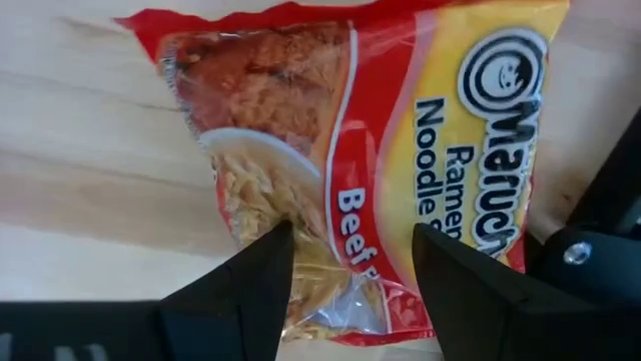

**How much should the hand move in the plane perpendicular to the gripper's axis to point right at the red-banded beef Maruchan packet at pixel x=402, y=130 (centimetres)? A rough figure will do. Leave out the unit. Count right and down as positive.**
(+1, -4)

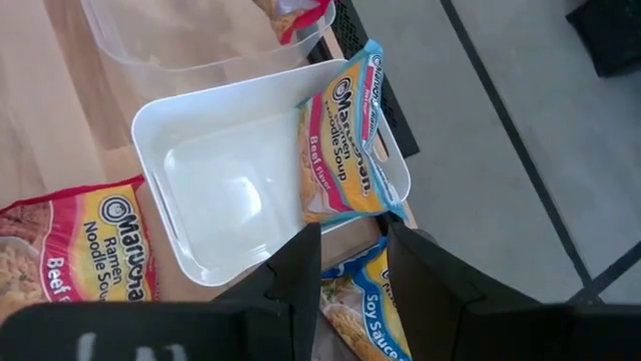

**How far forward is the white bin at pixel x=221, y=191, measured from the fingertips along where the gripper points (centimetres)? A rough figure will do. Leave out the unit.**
19

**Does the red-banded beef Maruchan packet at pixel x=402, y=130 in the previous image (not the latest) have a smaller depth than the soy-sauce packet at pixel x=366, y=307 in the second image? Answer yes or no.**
yes

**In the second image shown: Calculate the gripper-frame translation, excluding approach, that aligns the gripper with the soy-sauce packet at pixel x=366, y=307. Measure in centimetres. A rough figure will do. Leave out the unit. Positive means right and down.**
(+2, +15)

